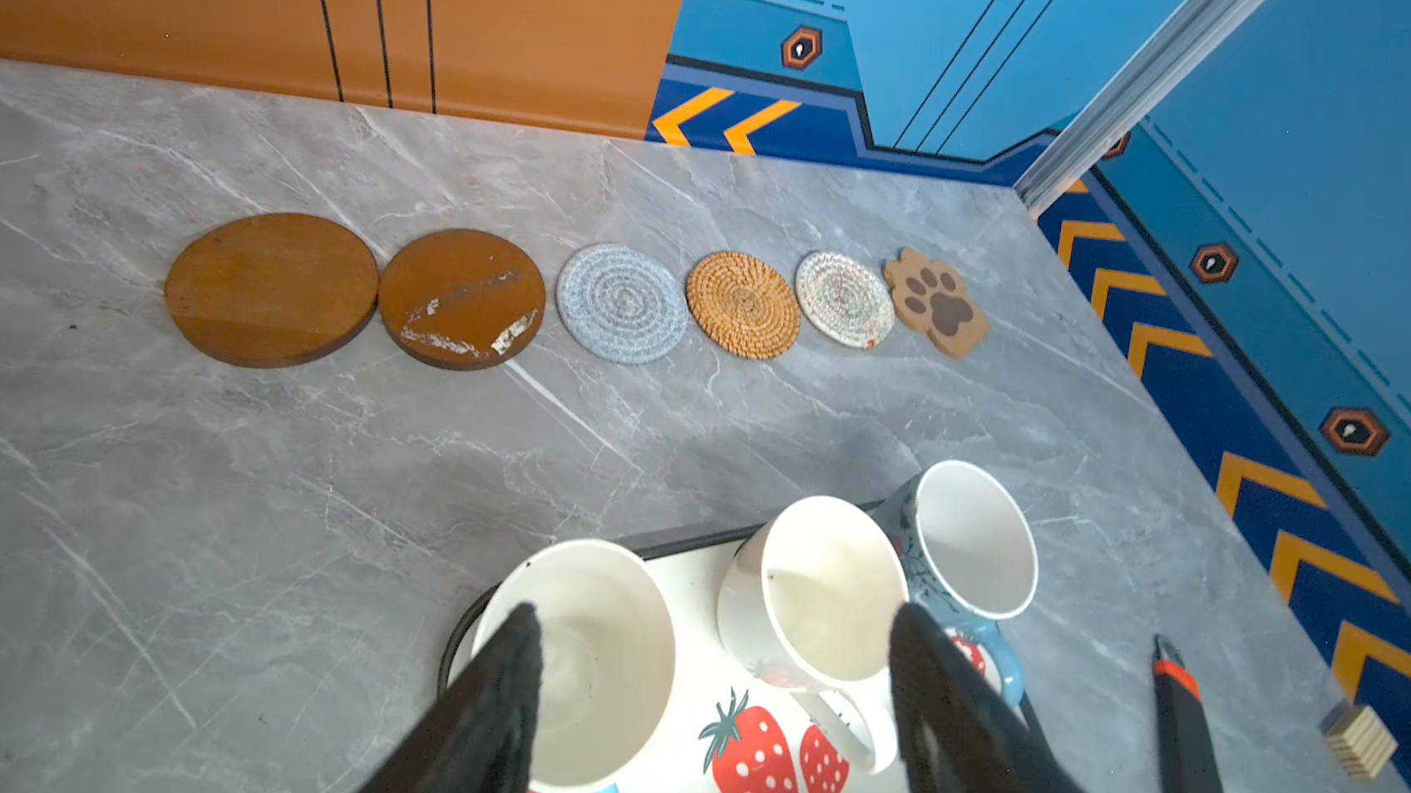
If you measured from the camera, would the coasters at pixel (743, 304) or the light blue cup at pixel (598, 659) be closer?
The light blue cup.
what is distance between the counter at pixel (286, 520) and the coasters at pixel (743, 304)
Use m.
0.34 m.
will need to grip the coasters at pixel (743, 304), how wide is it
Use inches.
4 in.
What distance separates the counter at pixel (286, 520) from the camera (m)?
0.30 m.
